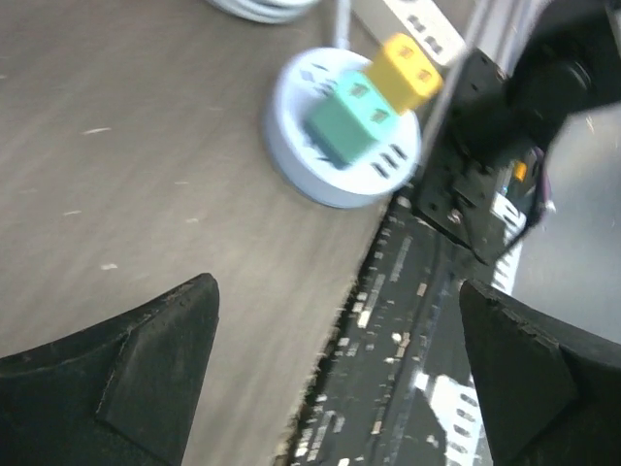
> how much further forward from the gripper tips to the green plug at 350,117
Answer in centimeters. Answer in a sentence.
The forward distance from the fingertips along the gripper's pointing direction to the green plug at 350,117 is 11.2 cm.
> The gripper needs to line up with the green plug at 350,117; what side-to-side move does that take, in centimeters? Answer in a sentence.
The off-center distance of the green plug at 350,117 from the gripper centerline is 0.5 cm to the right.
